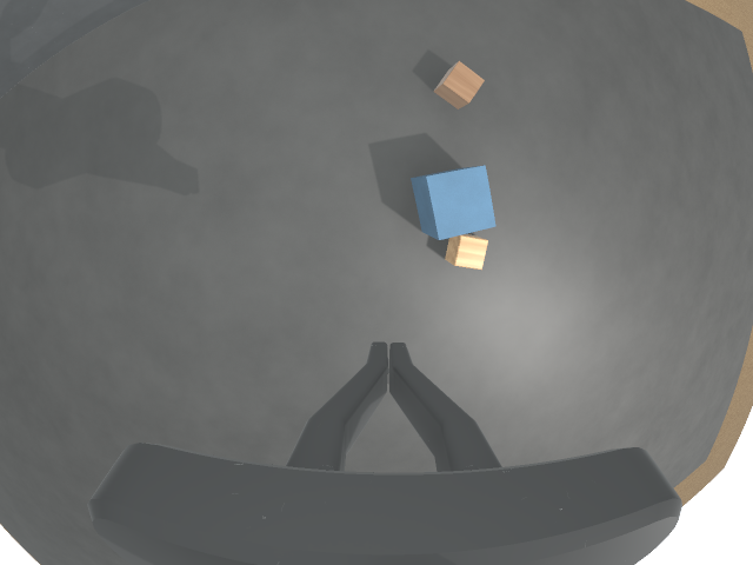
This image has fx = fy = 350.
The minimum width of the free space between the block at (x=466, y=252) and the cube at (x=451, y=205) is 5 millimeters.
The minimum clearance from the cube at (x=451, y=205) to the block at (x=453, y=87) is 52 millimeters.
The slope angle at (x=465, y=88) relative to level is 0°.
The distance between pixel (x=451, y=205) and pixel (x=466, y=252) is 50 millimeters.
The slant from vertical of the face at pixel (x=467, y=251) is 90°.
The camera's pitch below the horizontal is 73°.
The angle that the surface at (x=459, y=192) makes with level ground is 0°.
